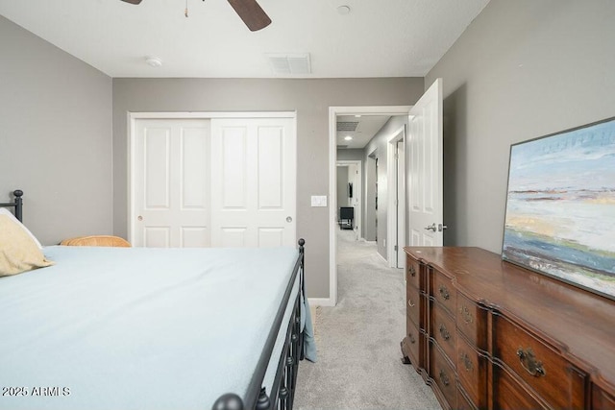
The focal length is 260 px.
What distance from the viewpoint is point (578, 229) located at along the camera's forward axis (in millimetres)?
1011

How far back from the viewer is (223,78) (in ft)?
9.41

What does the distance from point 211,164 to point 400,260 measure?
3192 millimetres

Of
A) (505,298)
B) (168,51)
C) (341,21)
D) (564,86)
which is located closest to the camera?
(505,298)

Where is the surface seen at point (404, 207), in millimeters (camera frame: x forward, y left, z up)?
(4117, -1516, -45)

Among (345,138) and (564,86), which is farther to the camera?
(345,138)

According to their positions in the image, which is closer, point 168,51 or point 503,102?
point 503,102

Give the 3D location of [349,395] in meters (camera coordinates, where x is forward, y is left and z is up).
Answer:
(1.56, -0.25, -1.13)

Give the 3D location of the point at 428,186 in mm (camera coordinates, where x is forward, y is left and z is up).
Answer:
(2240, -1030, 156)

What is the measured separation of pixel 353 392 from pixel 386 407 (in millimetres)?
204

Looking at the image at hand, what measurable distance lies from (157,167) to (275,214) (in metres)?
1.47

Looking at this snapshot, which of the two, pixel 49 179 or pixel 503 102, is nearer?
pixel 503 102

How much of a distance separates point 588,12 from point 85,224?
12.6 ft

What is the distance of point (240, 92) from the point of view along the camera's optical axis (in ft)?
9.41

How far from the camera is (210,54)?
2.40 meters

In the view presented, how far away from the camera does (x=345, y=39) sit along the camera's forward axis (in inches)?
85.3

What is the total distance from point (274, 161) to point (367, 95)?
1.25m

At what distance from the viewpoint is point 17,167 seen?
6.62 feet

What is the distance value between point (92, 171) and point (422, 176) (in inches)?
128

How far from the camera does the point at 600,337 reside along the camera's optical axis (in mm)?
690

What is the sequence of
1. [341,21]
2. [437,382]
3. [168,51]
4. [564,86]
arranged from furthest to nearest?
[168,51]
[341,21]
[437,382]
[564,86]

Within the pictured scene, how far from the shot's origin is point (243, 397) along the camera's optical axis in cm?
53

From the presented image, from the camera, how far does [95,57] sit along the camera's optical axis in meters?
2.46
